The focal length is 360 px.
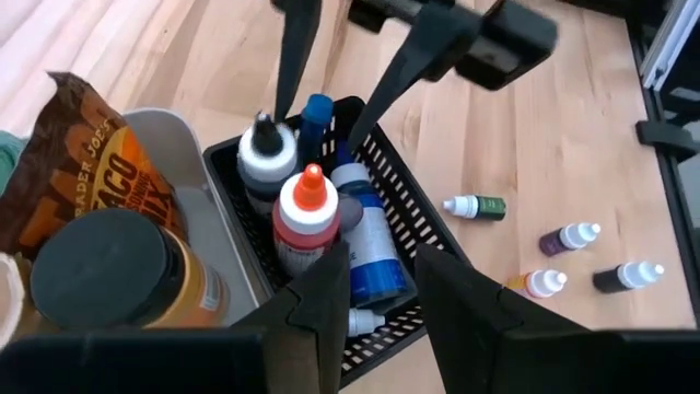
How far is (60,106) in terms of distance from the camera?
13.8 cm

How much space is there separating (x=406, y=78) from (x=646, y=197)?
11.71 inches

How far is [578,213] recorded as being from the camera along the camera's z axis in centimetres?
30.4

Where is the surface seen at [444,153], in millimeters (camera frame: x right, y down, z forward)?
(80, -40, 308)

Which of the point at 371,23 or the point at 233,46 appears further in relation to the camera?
the point at 233,46

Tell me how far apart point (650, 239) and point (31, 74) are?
0.531m

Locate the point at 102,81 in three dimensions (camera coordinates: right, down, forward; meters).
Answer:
(-0.204, -0.096, 0.285)

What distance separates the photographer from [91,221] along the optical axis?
0.427ft

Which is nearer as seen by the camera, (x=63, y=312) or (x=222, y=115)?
(x=63, y=312)

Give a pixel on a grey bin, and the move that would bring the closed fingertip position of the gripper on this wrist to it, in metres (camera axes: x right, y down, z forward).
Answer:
[208, 235], offset (-0.110, 0.006, 0.135)

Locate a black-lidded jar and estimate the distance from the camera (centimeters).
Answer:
(109, 274), 12.3 centimeters

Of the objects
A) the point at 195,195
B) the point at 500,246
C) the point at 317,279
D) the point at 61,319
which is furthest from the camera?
the point at 500,246

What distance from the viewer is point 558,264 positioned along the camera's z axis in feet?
0.925

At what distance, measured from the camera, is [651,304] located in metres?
0.280

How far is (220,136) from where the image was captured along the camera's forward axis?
28.1cm

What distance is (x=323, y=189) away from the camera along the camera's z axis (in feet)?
0.531

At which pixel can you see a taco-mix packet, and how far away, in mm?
[94,164], 154 mm

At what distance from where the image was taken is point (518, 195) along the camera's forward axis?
30.3cm

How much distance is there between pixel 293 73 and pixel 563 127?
0.294 meters

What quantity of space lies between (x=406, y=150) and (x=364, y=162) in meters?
0.058
